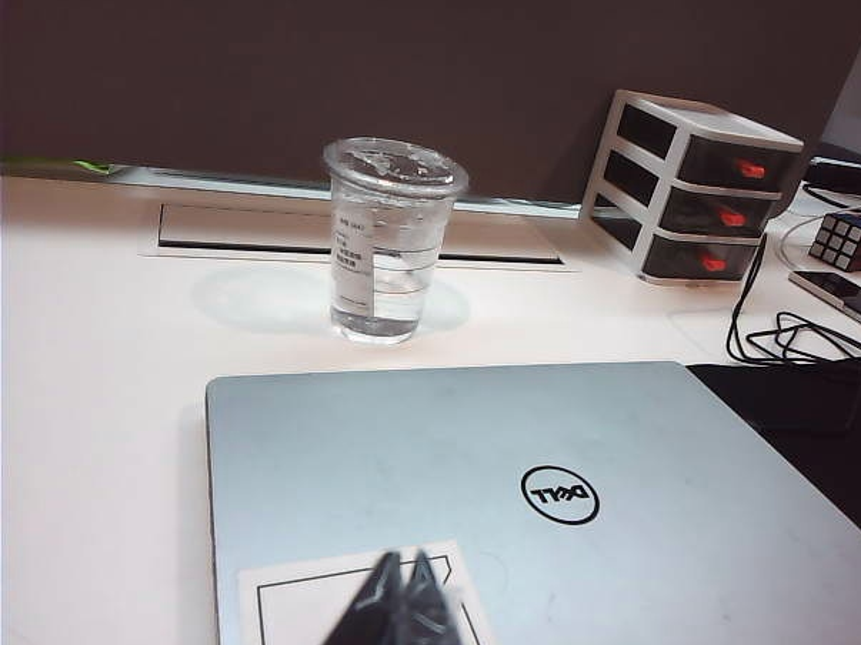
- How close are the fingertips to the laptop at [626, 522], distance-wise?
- 9.6 inches
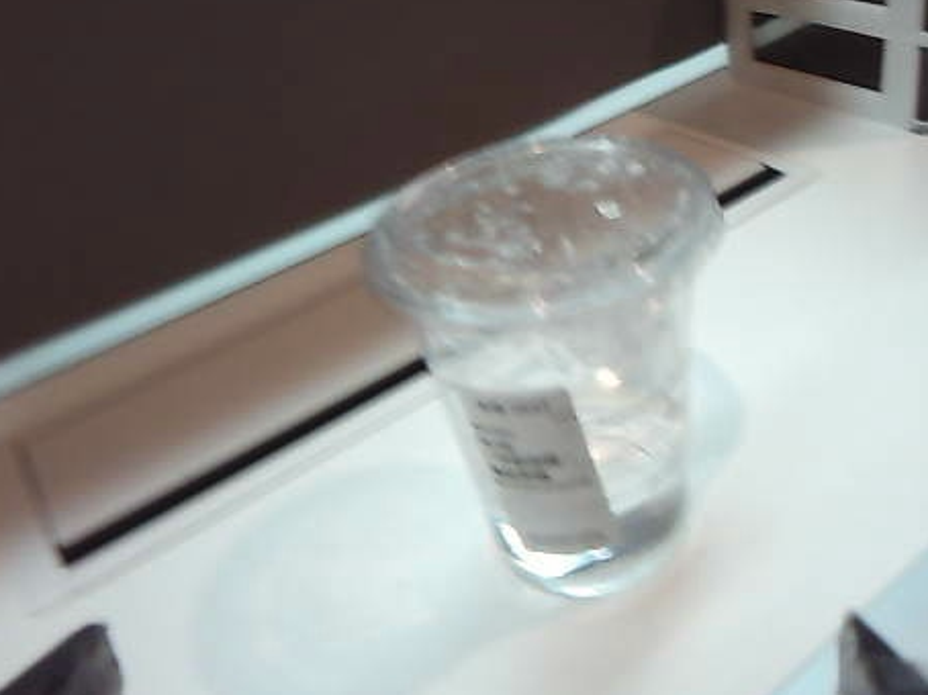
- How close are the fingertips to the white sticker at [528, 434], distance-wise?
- 5.8 inches
